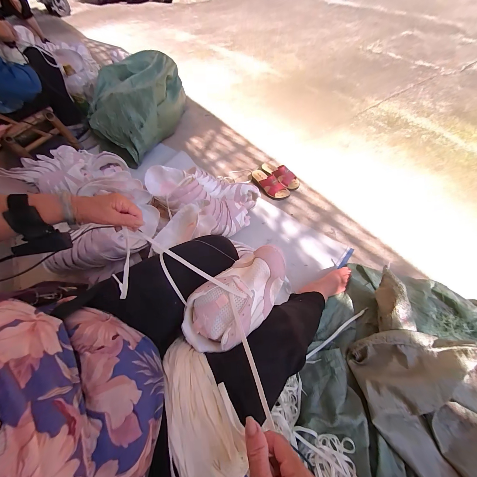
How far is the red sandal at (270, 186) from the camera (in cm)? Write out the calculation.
Opposite edges: (254, 170), (284, 199)
Actual span ≈ 20.2 cm
Apparent span = sqrt((284 - 254)^2 + (199 - 170)^2) = 42 px
Focal length ≈ 200 px
Distance from the camera = focal length * actual span / apparent span = 200 * 20.2 / 42 = 96.2 cm
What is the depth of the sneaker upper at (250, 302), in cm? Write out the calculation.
Opposite edges: (274, 246), (195, 349)
Actual span ≈ 23.3 cm
Apparent span = sqrt((274 - 195)^2 + (349 - 246)^2) = 130 px
Distance from the camera = focal length * actual span / apparent span = 200 * 23.3 / 130 = 35.8 cm
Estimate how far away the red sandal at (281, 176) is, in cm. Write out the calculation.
Opposite edges: (263, 163), (298, 187)
Actual span ≈ 21.4 cm
Apparent span = sqrt((298 - 263)^2 + (187 - 163)^2) = 42 px
Distance from the camera = focal length * actual span / apparent span = 200 * 21.4 / 42 = 101.9 cm
